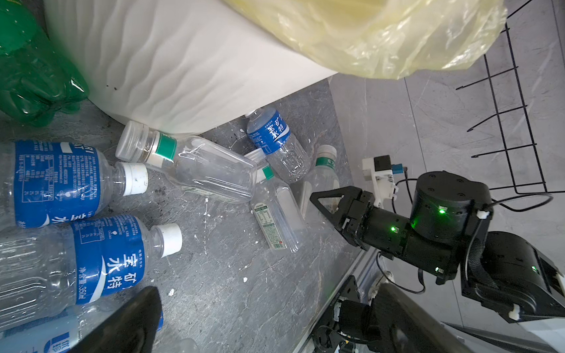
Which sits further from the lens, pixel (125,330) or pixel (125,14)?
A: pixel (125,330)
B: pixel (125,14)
B

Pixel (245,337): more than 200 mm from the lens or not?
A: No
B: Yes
B

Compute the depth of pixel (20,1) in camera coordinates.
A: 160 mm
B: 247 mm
A

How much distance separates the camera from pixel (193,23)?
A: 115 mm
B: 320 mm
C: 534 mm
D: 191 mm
A

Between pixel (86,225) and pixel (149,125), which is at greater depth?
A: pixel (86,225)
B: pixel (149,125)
B

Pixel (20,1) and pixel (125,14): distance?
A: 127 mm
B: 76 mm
A

